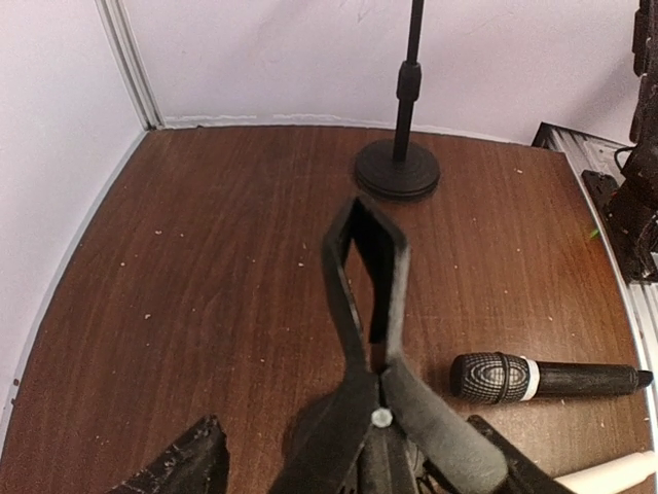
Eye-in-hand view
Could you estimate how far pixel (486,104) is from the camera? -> Approximately 49.3 cm.
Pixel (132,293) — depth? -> I'd say 33.7 cm.
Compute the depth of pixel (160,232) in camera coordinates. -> Its depth is about 38.6 cm.
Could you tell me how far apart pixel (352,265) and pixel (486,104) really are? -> Best guess: 37.1 cm.
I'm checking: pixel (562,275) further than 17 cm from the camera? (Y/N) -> Y
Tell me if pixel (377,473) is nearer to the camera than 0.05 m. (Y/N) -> N
